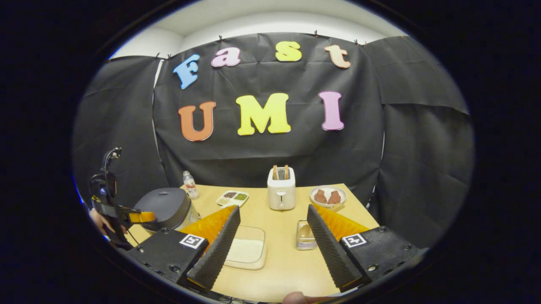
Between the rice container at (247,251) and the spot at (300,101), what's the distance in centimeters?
96.2 cm
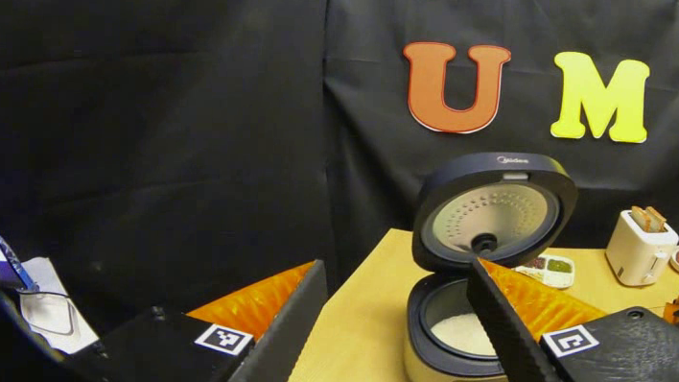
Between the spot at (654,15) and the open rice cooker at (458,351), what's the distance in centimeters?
116.6 cm
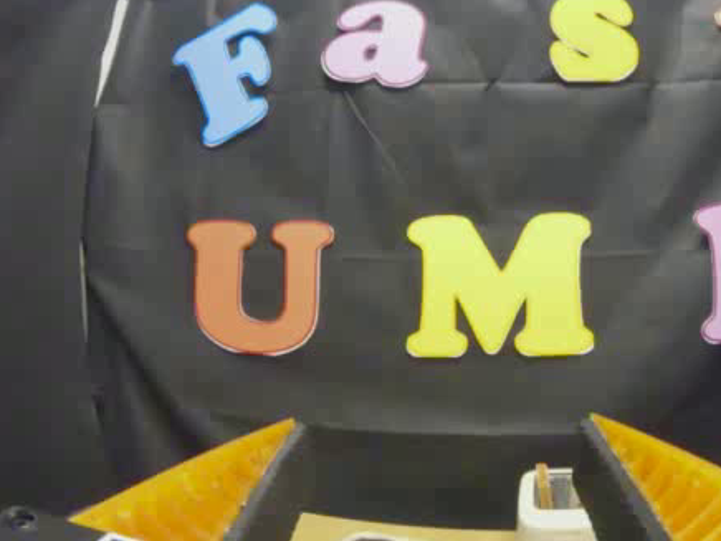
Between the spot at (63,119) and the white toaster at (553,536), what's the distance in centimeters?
122.3 cm
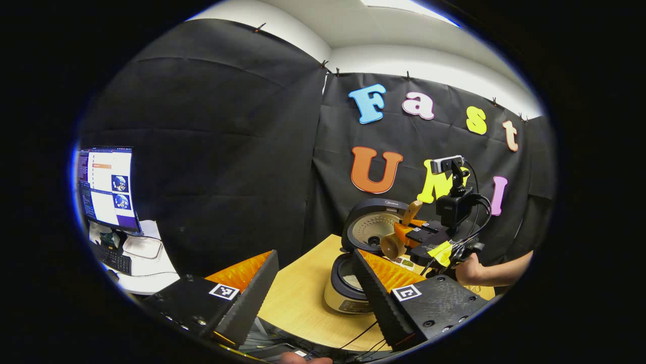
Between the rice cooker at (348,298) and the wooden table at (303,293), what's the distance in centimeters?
18.3 cm
